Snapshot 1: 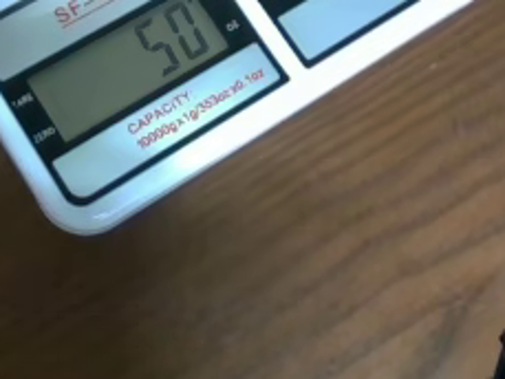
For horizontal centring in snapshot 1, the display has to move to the right.
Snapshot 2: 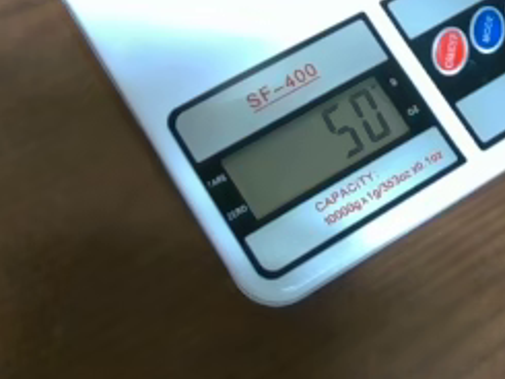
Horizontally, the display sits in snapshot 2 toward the right.
